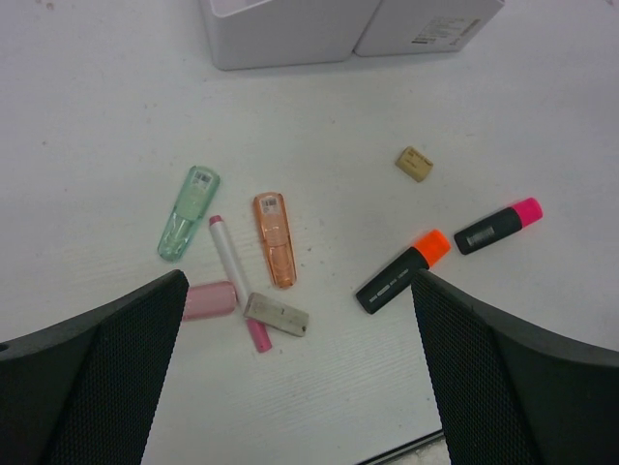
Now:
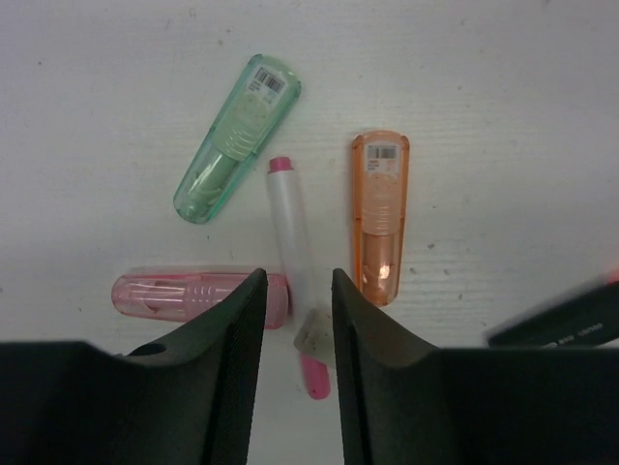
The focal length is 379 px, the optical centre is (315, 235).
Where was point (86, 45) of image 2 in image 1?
[94, 176]
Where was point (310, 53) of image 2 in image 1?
[221, 162]
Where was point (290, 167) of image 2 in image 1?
[221, 219]
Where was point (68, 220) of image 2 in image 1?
[89, 275]
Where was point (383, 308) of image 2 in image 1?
[290, 287]
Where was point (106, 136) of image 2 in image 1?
[110, 222]
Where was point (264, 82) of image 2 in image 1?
[200, 178]
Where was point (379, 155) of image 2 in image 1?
[268, 204]
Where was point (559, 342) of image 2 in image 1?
[390, 284]
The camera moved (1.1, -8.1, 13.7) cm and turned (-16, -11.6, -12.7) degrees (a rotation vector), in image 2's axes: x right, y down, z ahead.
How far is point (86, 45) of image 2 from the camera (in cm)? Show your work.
In image 1: (94, 176)
Lens distortion: small
With the camera's turn undone = (94, 176) rotated by (16, 11.6, 12.7) degrees = (200, 30)
Parallax in x = 200 - 86 = 114 px
Pixels from centre = 200 - 315 = -115 px
Depth = (focal length * move right - pixels from centre * move ahead) / parallax = (379 * 1.1 - (-115) * 13.7) / 114 = (416.9 - (-1575.5)) / 114 = 1992.4 / 114 = 17.5 cm
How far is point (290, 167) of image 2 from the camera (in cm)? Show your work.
In image 1: (221, 219)
Lens distortion: small
With the camera's turn undone = (221, 219) rotated by (16, 11.6, 12.7) degrees = (314, 99)
Parallax in y = 99 - 167 = -68 px
Pixels from centre = 99 - 235 = -136 px
Depth = (focal length * move down - pixels from centre * move ahead) / parallax = (379 * (-8.1) - (-136) * 13.7) / (-68) = (-3069.9 - (-1863.2)) / (-68) = -1206.7 / (-68) = 17.7 cm
